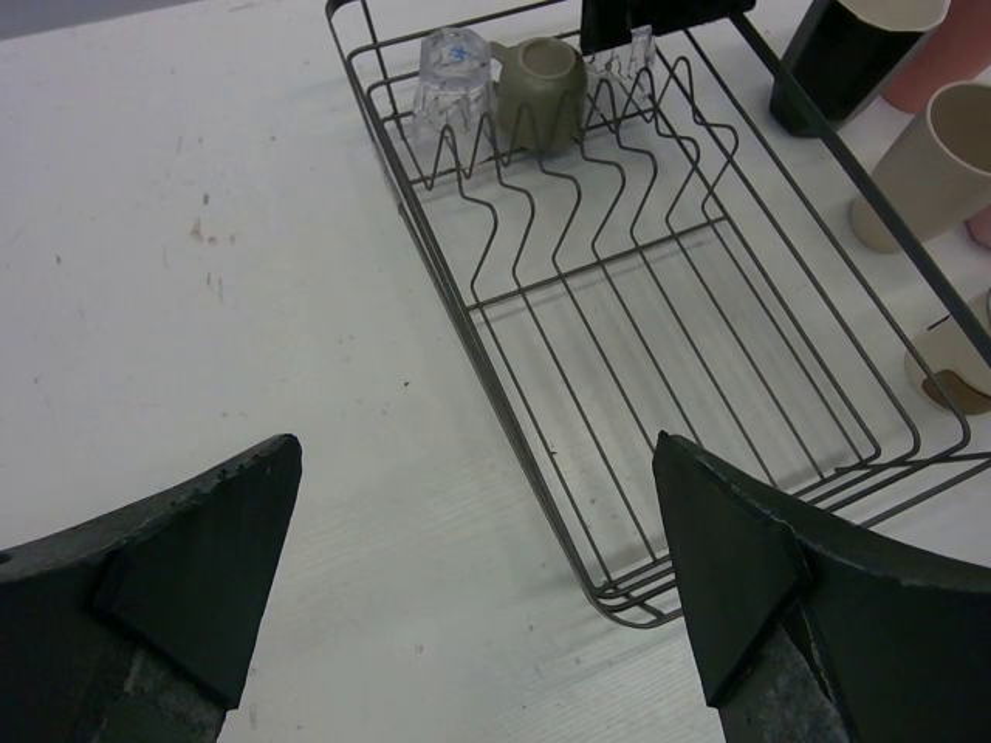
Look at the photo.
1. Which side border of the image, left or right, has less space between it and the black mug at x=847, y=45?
right
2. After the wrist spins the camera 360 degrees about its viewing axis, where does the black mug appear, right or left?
right
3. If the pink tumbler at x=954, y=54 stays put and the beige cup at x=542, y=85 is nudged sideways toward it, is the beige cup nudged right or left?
right
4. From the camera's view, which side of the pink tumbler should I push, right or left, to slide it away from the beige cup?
left
